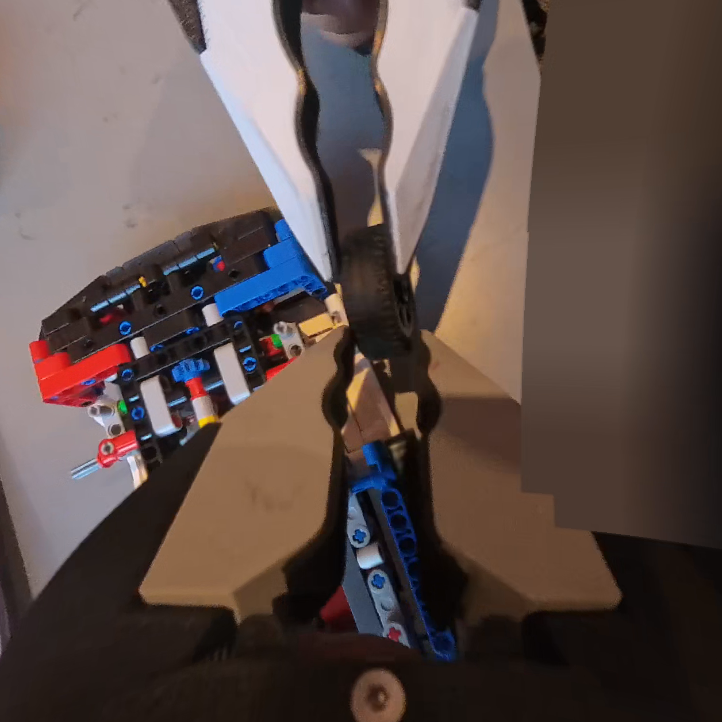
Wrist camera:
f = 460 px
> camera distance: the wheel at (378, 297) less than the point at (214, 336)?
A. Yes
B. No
A
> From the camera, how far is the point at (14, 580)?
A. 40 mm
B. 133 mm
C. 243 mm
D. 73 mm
C
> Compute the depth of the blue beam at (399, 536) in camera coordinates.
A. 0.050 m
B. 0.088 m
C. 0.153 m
C
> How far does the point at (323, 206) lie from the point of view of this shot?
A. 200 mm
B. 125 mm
B
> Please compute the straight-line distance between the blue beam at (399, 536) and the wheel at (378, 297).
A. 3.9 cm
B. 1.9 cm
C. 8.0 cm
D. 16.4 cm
C
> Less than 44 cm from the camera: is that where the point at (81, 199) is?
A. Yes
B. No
A
